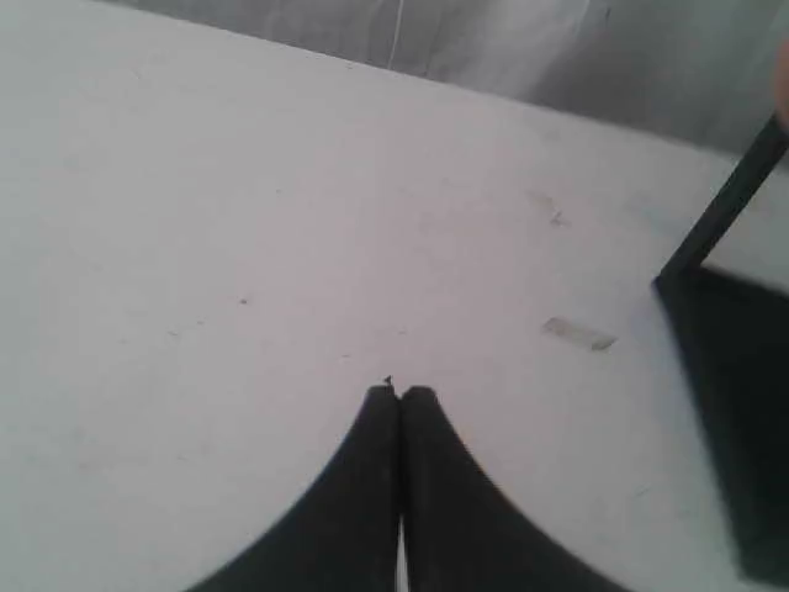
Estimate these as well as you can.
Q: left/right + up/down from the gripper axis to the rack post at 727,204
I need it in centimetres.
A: 23.1 centimetres right / 3.6 centimetres down
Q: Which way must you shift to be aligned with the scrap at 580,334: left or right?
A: right
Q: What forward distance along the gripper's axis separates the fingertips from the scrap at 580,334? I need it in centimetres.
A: 27.5 centimetres
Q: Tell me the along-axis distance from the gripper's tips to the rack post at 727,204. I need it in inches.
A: 12.4 inches
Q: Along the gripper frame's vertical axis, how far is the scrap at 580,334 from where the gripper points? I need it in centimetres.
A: 11.8 centimetres down
